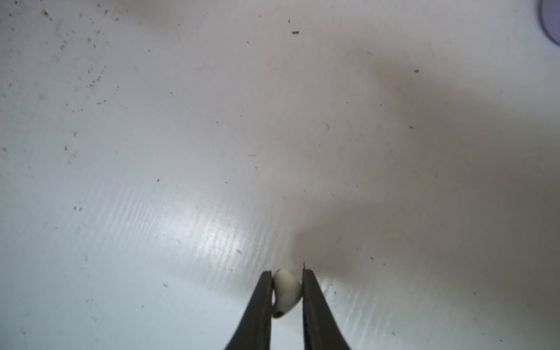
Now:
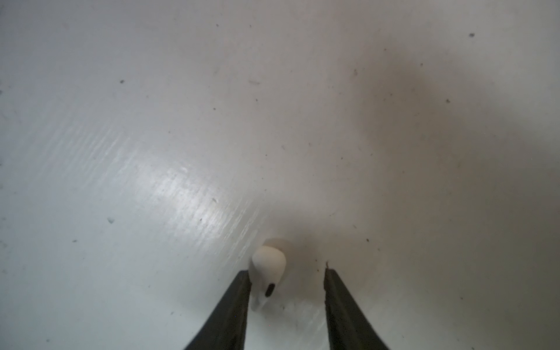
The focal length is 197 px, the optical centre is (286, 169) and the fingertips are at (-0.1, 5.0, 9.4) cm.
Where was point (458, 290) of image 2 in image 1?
[468, 286]
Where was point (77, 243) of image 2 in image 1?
[144, 308]
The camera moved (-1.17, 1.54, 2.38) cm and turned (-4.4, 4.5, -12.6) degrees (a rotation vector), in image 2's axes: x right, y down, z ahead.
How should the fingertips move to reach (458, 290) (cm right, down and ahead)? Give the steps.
Match in image 1: (468, 286)
Lens distortion: small
Without the rotation = (468, 286) rotated by (4.4, -4.5, 12.6) degrees = (410, 291)
Shift in x = 410 - 458 = -48 px
Pixels from centre = 410 - 286 = 124 px
Depth = (focal length × move right - pixels from centre × move ahead) / shift = (197 × (-1.17) - 124 × 2.38) / (-48) = (-230.49 - 295.12) / (-48) = -525.61 / (-48) = 11.0 cm
Right of the camera ≈ 9.6 cm
Down from the camera ≈ 6.4 cm
From the fingertips = (right, down, depth) - fingertips = (9.6, 6.4, 11.0) - (-0.1, 5.0, 9.4) = (9.7, 1.4, 1.6) cm
If I closed now, would that point be between the fingertips? no
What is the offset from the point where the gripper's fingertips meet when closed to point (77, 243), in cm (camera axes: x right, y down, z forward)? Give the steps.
Match in image 1: (144, 308)
Lens distortion: small
Without the rotation = (144, 308) rotated by (4.4, -4.5, 12.6) degrees = (100, 259)
Shift in x = 100 - 77 = 23 px
Pixels from centre = 100 - 286 = -186 px
Depth = (focal length × move right - pixels from centre × move ahead) / shift = (197 × (-1.17) - (-186) × 2.38) / 23 = (-230.49 - (-442.68)) / 23 = 212.19 / 23 = 9.2 cm
Right of the camera ≈ -9.8 cm
Down from the camera ≈ 3.3 cm
From the fingertips = (right, down, depth) - fingertips = (-9.8, 3.3, 9.2) - (-0.1, 5.0, 9.4) = (-9.7, -1.7, -0.2) cm
If I closed now, would that point be between the fingertips? no
